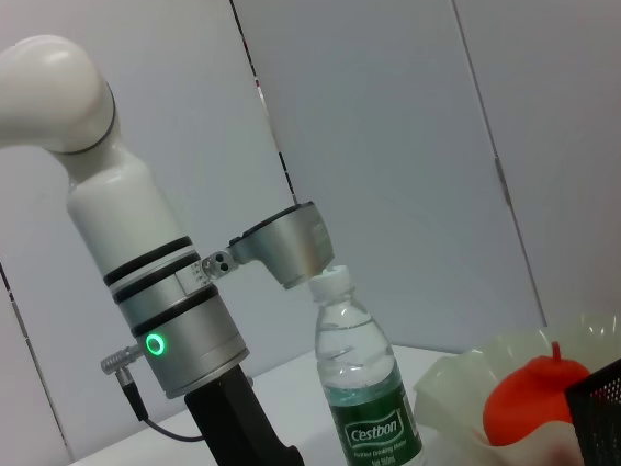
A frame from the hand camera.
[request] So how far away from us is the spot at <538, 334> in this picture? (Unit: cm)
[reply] 60.5 centimeters
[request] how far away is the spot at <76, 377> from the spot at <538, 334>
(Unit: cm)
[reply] 56.5 centimeters
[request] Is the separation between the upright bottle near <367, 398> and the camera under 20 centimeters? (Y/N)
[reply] N
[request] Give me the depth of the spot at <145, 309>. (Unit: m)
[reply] 0.396 meters
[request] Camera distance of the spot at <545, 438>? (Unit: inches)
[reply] 16.6 inches
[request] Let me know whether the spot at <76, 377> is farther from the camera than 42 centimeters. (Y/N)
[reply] Y
